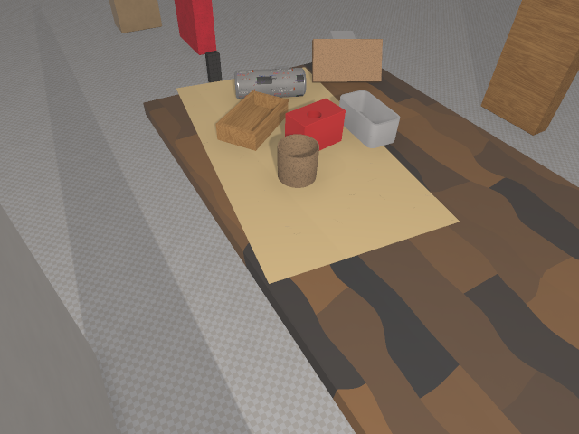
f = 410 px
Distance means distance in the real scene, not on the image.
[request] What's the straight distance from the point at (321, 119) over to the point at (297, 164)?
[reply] Roughly 0.106 m.
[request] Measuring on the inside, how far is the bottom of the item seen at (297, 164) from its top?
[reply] Roughly 0.049 m.
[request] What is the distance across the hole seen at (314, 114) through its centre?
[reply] Roughly 0.024 m.
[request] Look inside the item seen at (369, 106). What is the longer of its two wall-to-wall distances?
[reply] Roughly 0.103 m.
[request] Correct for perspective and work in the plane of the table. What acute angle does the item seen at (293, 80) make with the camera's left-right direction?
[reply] Roughly 9 deg.
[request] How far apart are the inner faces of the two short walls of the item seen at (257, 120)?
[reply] Roughly 0.114 m.
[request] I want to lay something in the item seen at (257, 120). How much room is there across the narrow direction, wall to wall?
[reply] Roughly 0.058 m.
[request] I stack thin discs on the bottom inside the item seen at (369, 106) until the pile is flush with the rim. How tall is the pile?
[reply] Roughly 0.041 m.
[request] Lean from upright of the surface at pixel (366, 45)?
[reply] Roughly 33 deg.
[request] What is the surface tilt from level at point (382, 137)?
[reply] Roughly 90 deg.
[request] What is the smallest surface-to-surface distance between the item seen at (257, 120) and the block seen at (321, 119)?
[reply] Roughly 0.035 m.
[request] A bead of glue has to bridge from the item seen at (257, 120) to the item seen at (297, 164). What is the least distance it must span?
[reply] Roughly 0.061 m.
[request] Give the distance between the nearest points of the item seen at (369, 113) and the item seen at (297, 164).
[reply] Roughly 0.115 m.
